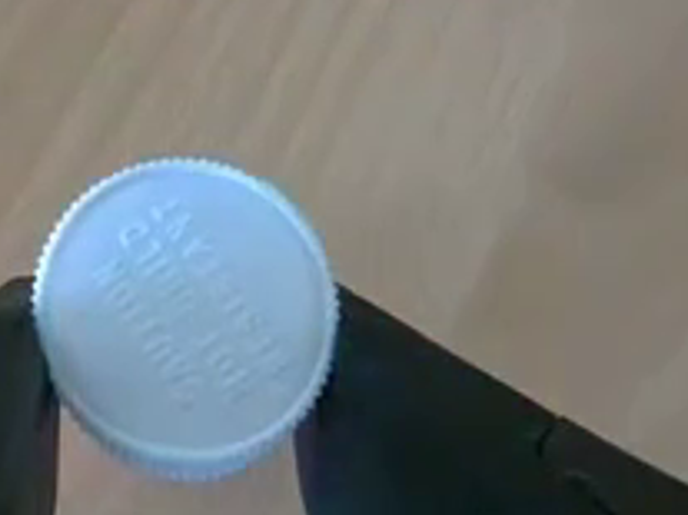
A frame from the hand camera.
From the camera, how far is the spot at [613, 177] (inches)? 6.6in
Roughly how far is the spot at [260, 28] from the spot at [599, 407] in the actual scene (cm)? 7.1cm
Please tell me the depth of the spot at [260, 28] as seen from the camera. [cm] 16.3cm
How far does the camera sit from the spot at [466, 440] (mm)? 77mm
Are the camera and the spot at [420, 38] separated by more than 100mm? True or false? True
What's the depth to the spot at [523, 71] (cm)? 16.8cm
